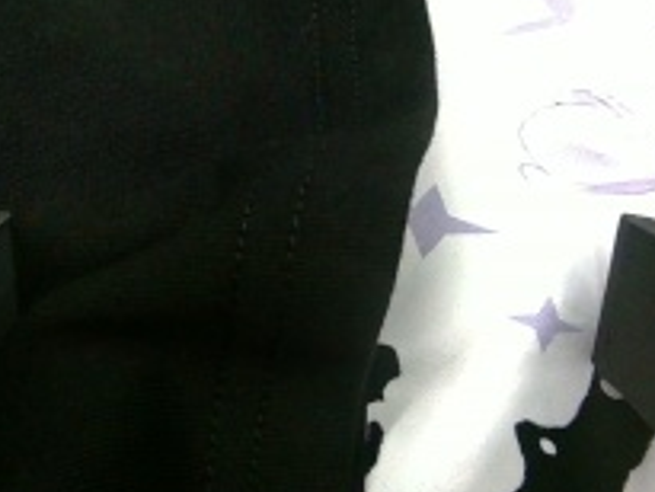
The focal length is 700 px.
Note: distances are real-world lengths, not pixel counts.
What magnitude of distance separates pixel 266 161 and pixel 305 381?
0.031 m

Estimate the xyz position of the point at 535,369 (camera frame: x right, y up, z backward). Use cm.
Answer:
(2.9, -1.7, -10.5)

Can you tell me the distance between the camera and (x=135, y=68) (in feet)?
0.330

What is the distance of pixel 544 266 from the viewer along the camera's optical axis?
0.359 feet

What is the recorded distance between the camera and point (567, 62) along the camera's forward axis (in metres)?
0.121

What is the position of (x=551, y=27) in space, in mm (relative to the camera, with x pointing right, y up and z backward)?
(39, 38, -124)

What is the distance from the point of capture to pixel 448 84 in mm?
116

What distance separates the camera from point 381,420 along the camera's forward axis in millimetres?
99

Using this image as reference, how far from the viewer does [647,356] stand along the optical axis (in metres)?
0.084

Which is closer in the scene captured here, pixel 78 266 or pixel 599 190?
pixel 78 266

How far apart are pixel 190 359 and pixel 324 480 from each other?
2.2 centimetres

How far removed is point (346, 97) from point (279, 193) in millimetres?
18

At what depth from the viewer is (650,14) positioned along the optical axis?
0.412 feet

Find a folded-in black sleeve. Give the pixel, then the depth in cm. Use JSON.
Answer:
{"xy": [129, 59], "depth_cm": 10.1}

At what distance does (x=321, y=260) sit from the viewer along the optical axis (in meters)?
0.093

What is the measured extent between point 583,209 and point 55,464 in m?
0.085

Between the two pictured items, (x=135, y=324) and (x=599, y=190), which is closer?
(x=135, y=324)
